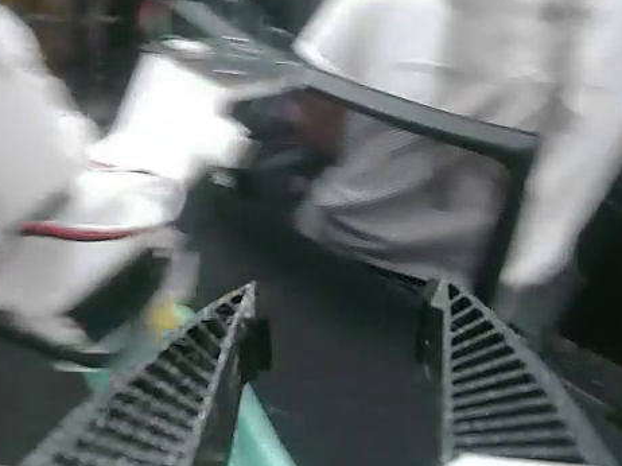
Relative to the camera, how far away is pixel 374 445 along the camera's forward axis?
1.416 ft

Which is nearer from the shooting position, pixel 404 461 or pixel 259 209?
pixel 404 461

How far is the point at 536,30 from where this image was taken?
59.1 centimetres

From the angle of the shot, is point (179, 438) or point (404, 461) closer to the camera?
point (179, 438)

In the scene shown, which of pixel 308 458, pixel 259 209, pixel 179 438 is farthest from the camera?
pixel 259 209

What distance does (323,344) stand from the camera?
1.643 ft

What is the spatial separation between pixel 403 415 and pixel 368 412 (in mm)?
26

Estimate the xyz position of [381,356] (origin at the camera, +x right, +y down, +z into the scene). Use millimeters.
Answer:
(57, 99, 503)

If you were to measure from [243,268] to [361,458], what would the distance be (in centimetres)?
20.8

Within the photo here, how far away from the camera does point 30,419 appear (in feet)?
1.314

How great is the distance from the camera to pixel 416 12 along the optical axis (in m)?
0.636

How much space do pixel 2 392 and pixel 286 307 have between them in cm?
21.9

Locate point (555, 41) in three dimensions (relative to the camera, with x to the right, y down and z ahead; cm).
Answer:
(23.9, -18.8, 58.8)

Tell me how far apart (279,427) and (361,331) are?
12.2 centimetres

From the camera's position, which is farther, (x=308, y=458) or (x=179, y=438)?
(x=308, y=458)

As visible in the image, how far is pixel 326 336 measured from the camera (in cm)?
51.1

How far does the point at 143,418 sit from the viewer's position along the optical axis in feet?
0.298

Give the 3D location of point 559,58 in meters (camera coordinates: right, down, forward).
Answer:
(0.245, -0.172, 0.593)

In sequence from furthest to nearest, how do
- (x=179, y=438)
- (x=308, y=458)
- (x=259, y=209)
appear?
(x=259, y=209) → (x=308, y=458) → (x=179, y=438)

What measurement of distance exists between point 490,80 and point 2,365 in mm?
507

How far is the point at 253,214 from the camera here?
25.21 inches

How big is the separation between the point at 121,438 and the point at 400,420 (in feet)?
1.277

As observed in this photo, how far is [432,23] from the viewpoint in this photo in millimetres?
631
